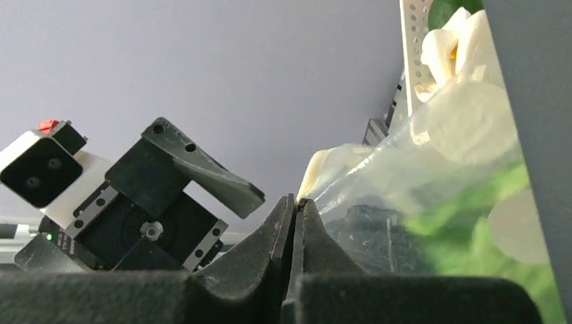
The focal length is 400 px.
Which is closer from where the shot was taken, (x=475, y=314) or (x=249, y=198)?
(x=475, y=314)

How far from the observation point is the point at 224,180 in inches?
10.09

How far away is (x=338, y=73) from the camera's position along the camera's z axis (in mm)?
676

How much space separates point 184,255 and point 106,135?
0.447 m

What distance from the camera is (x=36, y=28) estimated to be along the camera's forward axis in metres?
0.579

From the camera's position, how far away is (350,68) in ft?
2.212

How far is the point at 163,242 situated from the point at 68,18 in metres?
0.437

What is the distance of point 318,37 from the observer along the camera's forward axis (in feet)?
2.099

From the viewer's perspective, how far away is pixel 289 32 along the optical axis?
0.630 metres

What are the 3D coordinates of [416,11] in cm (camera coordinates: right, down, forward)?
(15.9, -18.2, 47.1)

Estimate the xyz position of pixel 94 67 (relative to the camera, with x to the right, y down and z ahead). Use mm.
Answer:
(-285, -142, 616)

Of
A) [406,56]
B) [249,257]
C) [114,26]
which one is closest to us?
[249,257]

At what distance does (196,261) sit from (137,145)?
0.096 m

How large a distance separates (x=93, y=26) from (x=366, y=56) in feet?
1.375

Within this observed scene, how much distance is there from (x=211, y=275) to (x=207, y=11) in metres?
0.583

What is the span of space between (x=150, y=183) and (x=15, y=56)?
448mm

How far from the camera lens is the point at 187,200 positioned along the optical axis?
0.313 meters

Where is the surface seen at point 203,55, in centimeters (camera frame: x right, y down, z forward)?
(-12.7, -16.6, 62.8)

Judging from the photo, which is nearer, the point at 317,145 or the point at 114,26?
the point at 114,26

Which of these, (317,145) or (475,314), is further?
(317,145)

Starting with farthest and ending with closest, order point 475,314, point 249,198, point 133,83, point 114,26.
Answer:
point 133,83 → point 114,26 → point 249,198 → point 475,314

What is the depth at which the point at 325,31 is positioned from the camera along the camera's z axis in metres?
0.635

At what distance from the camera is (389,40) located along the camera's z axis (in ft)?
2.157
